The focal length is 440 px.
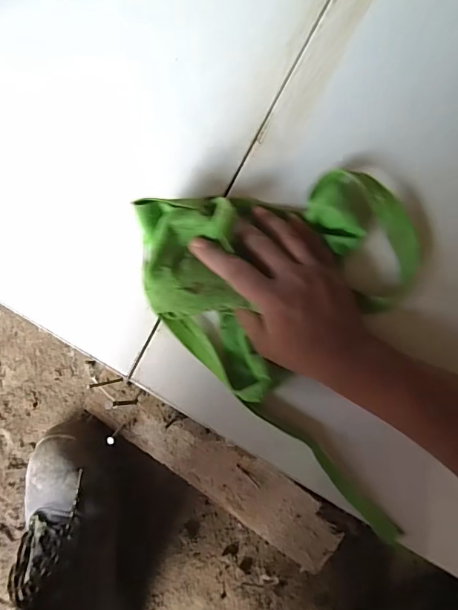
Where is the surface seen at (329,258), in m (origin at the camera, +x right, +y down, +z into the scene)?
(0.085, -0.040, 0.368)

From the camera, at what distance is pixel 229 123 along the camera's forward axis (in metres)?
0.400

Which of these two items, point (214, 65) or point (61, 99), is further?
point (61, 99)

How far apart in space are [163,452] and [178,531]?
0.102 metres

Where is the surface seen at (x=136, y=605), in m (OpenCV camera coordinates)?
(-0.103, 0.335, 0.494)

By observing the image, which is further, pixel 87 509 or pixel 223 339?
pixel 87 509

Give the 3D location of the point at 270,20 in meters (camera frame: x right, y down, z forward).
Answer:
(0.037, -0.253, 0.387)

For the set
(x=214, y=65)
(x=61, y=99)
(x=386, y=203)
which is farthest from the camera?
(x=61, y=99)

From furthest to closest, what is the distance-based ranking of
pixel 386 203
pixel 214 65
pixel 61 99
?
pixel 61 99 > pixel 214 65 > pixel 386 203

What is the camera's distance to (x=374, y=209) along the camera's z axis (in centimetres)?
36.1

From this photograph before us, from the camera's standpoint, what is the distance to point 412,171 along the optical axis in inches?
14.86

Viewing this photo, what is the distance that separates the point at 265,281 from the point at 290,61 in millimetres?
207

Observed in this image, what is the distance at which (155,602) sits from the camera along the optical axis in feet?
1.662

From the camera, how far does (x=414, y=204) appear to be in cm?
37.9

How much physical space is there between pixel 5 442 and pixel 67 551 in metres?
0.165

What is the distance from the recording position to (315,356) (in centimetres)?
33.7

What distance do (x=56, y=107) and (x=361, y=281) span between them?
352 mm

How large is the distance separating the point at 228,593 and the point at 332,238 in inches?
16.01

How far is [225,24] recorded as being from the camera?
15.55 inches

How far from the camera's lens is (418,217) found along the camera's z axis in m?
0.380

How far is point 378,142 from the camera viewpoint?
1.255ft

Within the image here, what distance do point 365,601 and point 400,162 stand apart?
427 millimetres

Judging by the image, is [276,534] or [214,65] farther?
[276,534]
